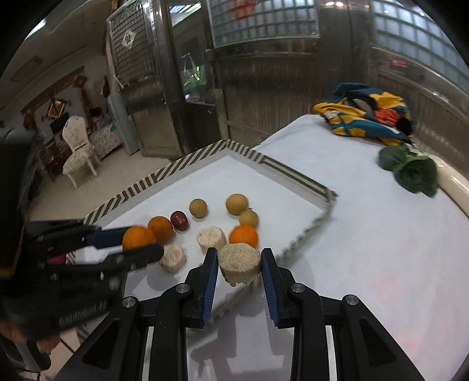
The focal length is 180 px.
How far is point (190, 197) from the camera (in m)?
0.27
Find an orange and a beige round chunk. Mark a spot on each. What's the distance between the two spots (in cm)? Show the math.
Orange: at (243, 233), depth ≈ 17.8 cm
Beige round chunk: at (238, 259), depth ≈ 11.1 cm
Offset in the image plane ≈ 0.9 cm
Depth offset = 17.8 - 11.1 = 6.7 cm
Straight-line distance = √(offset in the image plane² + depth offset²) = √(0.9² + 6.7²) = 6.8 cm
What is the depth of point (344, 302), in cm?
6.4
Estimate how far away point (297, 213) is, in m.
0.22
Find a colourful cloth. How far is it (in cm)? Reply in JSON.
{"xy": [370, 110], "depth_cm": 36.5}
